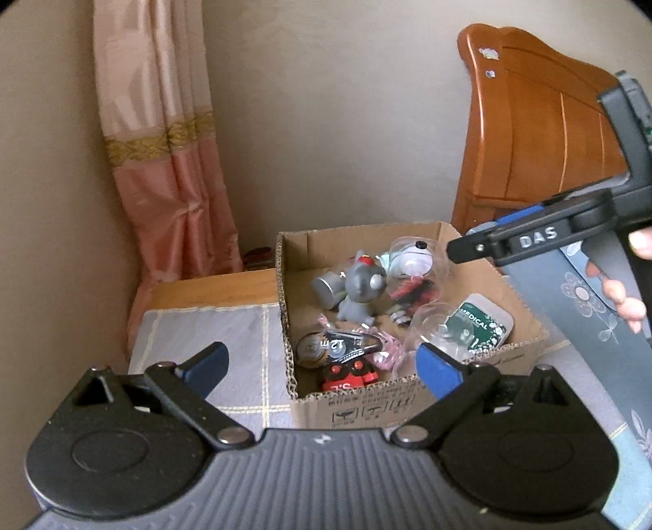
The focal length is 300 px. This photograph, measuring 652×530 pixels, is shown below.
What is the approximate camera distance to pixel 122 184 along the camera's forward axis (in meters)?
0.496

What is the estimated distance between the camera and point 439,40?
0.648 metres

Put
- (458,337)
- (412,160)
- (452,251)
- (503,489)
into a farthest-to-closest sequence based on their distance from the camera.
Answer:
(412,160)
(458,337)
(452,251)
(503,489)

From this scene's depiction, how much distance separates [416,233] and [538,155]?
2.116 ft

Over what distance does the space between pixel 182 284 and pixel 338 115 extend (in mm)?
646

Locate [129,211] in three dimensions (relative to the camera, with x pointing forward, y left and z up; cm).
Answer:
(54.9, 41.3, 13.3)

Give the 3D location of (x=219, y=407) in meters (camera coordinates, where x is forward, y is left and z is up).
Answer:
(0.260, 0.098, -0.129)

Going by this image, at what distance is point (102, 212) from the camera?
1.609 ft

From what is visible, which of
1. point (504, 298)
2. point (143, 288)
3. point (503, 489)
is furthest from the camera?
point (143, 288)

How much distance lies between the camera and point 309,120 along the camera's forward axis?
2.576ft

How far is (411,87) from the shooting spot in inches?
29.08

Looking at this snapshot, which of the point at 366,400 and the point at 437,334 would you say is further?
the point at 437,334

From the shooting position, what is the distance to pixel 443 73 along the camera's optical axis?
709 millimetres

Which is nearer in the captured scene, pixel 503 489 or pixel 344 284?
pixel 503 489

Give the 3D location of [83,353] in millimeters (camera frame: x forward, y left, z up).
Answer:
(409, 428, -144)

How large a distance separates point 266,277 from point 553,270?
2.284 feet

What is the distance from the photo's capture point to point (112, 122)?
1.341ft

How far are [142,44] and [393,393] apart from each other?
599 mm

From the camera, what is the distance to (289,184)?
89.4cm

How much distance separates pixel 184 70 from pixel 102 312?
19.86 inches

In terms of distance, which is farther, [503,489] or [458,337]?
[458,337]

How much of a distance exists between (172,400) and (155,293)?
0.385 metres

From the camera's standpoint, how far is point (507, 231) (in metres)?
0.148
